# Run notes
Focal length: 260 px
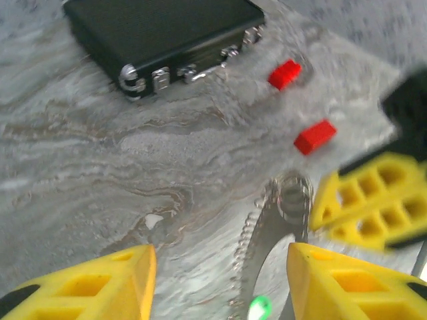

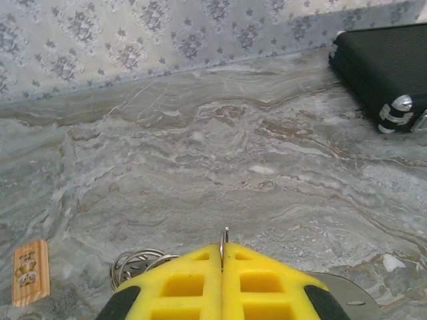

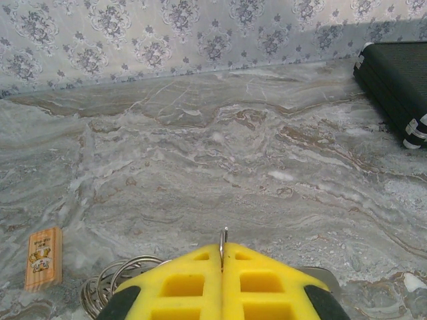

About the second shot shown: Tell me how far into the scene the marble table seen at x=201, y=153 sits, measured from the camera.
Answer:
about 15.0 inches
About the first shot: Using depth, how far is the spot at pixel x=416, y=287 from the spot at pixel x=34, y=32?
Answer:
about 23.9 inches
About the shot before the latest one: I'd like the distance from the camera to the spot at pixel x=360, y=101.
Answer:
about 17.3 inches
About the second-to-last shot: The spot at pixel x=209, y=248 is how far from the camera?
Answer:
about 3.4 inches
